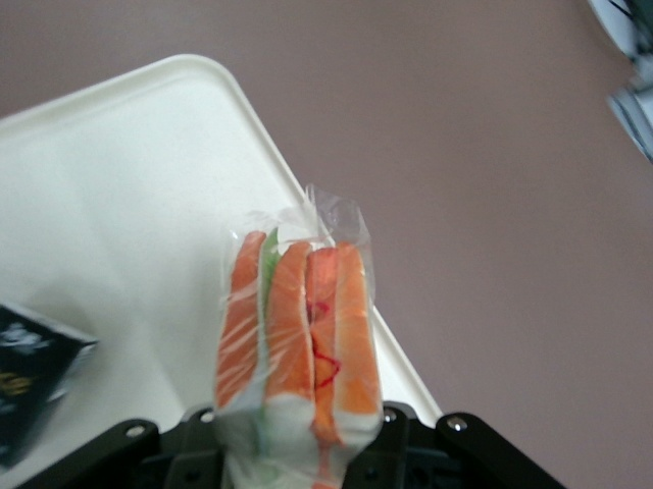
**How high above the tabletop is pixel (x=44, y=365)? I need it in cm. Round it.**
5 cm.

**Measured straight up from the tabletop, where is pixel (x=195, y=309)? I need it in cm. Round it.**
0 cm.

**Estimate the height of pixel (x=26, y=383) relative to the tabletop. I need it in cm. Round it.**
5 cm.

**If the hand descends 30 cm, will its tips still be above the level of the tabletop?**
No.

